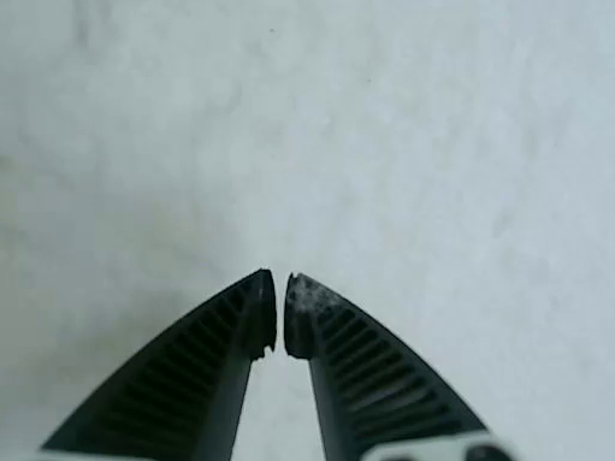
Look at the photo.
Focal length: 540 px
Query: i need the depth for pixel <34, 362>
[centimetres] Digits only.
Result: 15.3
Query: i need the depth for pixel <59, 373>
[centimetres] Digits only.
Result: 15.6
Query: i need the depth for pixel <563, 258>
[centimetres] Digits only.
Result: 23.0
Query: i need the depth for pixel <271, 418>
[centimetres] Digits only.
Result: 18.2
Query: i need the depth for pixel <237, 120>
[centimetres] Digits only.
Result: 17.5
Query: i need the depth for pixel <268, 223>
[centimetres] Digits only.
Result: 17.9
